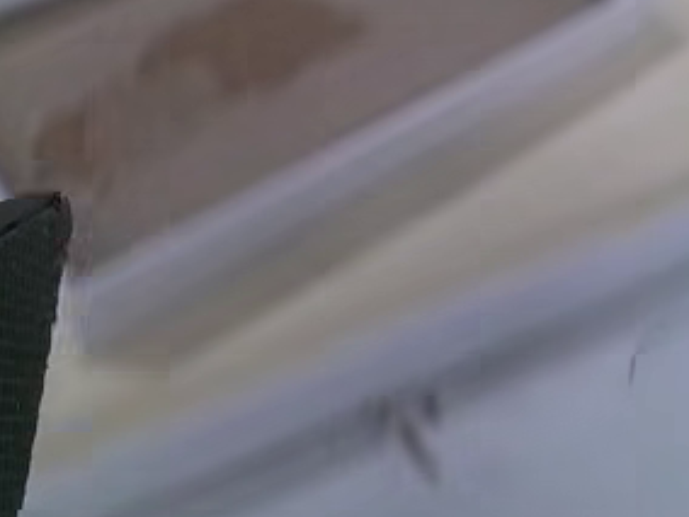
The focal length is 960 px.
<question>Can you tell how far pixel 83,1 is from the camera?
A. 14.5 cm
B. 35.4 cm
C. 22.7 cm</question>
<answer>C</answer>
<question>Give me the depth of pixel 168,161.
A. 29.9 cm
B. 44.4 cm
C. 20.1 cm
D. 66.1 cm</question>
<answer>C</answer>
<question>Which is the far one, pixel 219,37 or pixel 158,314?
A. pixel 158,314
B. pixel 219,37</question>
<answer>B</answer>
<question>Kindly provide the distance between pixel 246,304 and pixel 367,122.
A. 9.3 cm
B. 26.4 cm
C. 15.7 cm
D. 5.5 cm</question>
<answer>D</answer>
